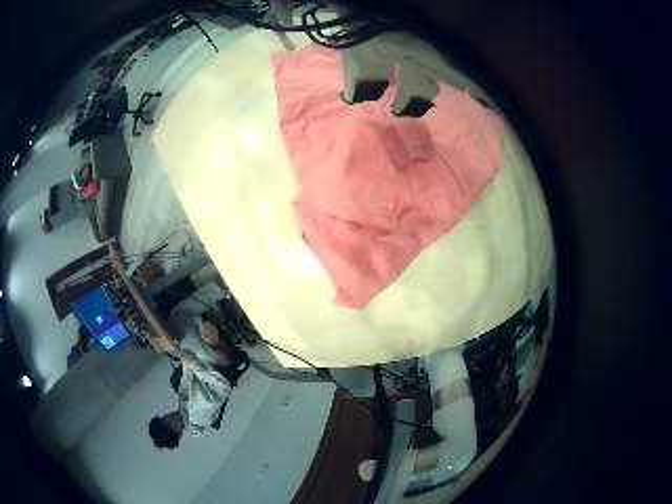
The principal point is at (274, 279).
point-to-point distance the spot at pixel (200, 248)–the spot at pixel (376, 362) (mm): 1628
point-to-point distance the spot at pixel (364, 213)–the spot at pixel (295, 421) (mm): 1873
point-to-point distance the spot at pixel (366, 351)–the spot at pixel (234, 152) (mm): 454
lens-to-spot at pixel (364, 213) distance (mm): 127
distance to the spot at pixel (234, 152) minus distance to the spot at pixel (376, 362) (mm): -71
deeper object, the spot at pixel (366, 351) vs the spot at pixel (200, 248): spot at pixel (200, 248)
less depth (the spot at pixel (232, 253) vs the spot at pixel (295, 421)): spot at pixel (232, 253)
